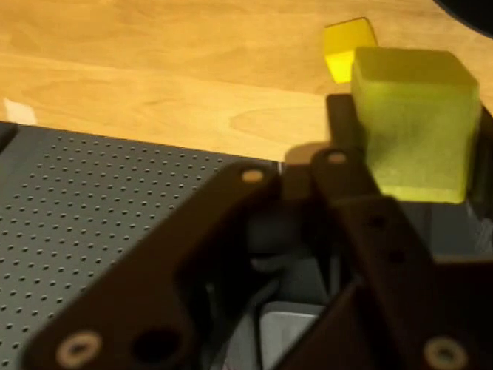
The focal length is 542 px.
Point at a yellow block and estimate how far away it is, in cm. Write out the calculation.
Pixel: (419, 138)
Opposite edges: (360, 123), (479, 128)
Size in the image = sqrt((479 - 360)**2 + (128 - 123)**2) = 119 px
True size ~ 3.1 cm
Depth = focal length * true size / size in the image = 542 * 3.1 / 119 = 14.1 cm
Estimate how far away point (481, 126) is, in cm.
14.6
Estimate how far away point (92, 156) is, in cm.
97.4
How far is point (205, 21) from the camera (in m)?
0.346
